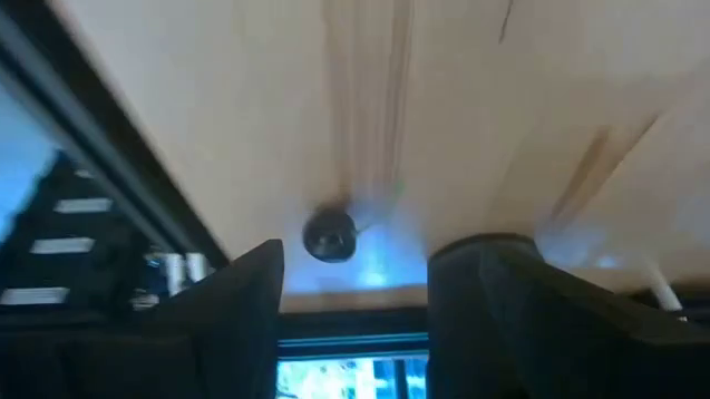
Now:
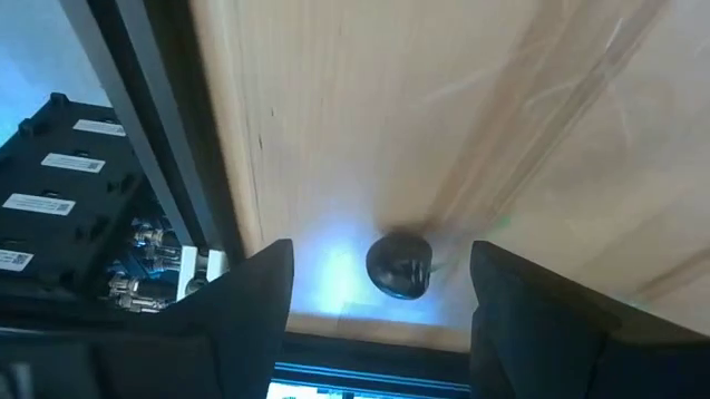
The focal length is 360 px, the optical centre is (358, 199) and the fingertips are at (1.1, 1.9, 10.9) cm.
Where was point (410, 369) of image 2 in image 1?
[397, 326]
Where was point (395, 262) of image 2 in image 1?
[323, 234]
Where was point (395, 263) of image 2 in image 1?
[323, 235]
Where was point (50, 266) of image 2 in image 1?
[79, 295]
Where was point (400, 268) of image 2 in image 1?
[328, 237]
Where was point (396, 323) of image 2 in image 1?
[368, 290]
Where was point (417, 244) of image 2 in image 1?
[338, 216]
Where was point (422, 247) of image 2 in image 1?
[343, 218]
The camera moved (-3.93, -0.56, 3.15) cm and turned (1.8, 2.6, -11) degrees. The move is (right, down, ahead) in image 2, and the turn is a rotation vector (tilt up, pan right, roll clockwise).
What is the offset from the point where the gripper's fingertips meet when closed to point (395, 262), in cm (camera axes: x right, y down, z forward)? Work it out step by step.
Same point in image 1: (323, 234)
Lens distortion: small
With the camera's turn undone = (323, 234) rotated by (-1.8, -2.6, 11) degrees = (299, 237)
Shift in x = 299 − 395 = -96 px
Pixels from centre = 299 − 358 = -59 px
Depth = (focal length × move right − pixels from centre × move ahead) ÷ shift = (360 × (-3.93) − (-59) × 3.15) ÷ (-96) = (-1414.8 − (-185.85)) ÷ (-96) = -1228.95 ÷ (-96) = 12.8 cm
Right of the camera = (x − centre x) × depth ÷ focal length = (395 − 358) × 12.8 ÷ 360 = 1.3 cm
Down from the camera = (y − centre y) × depth ÷ focal length = (262 − 199) × 12.8 ÷ 360 = 2.2 cm
Offset = (right, down, depth) − fingertips = (1.3, 2.2, 12.8) − (1.1, 1.9, 10.9) = (0.2, 0.3, 1.9) cm
If I closed now, would that point be between the fingertips? no
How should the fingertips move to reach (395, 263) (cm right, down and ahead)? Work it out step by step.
Same point in image 1: (323, 235)
Lens distortion: small
With the camera's turn undone = (323, 235) rotated by (-1.8, -2.6, 11) degrees = (299, 238)
Shift in x = 299 − 395 = -96 px
Pixels from centre = 299 − 358 = -59 px
Depth = (focal length × move right − pixels from centre × move ahead) ÷ shift = (360 × (-3.93) − (-59) × 3.15) ÷ (-96) = (-1414.8 − (-185.85)) ÷ (-96) = -1228.95 ÷ (-96) = 12.8 cm
Right of the camera = (x − centre x) × depth ÷ focal length = (395 − 358) × 12.8 ÷ 360 = 1.3 cm
Down from the camera = (y − centre y) × depth ÷ focal length = (263 − 199) × 12.8 ÷ 360 = 2.3 cm
Offset = (right, down, depth) − fingertips = (1.3, 2.3, 12.8) − (1.1, 1.9, 10.9) = (0.2, 0.4, 1.9) cm
If I closed now, would that point be between the fingertips? no
